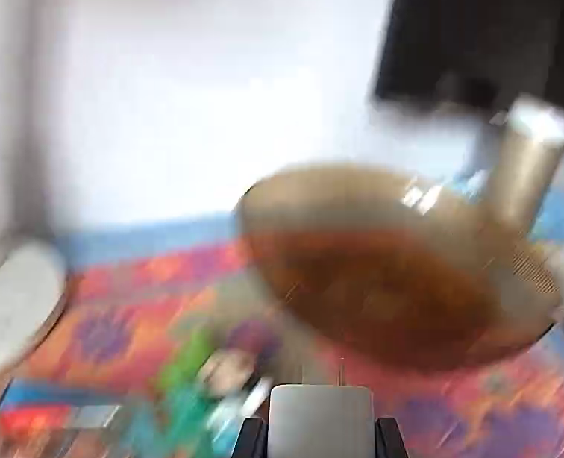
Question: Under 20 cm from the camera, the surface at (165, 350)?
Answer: no

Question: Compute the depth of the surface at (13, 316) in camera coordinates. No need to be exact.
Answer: 28 cm

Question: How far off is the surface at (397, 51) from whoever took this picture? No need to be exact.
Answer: 35 cm

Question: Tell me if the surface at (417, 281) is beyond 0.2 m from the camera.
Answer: yes

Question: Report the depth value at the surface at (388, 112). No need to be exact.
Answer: 50 cm

